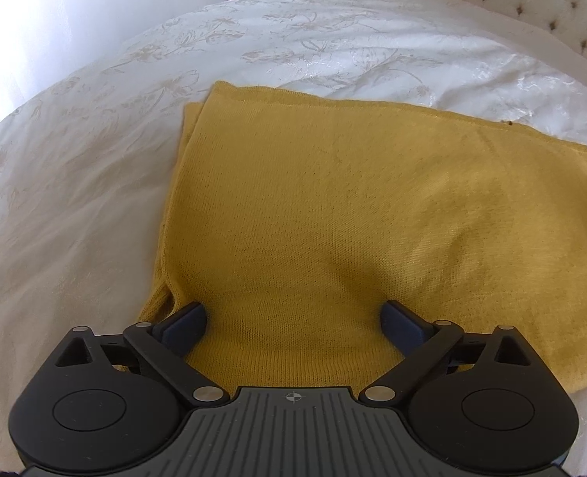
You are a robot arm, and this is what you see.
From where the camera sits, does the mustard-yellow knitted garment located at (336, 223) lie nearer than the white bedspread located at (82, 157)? Yes.
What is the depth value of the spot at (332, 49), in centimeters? 30.1 cm.
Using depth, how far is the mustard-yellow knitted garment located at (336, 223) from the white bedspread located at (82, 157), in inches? 9.2 in.
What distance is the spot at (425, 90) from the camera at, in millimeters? 245 mm.
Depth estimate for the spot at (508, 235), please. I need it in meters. 0.139 m.
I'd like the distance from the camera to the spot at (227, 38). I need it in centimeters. 35.9 cm.
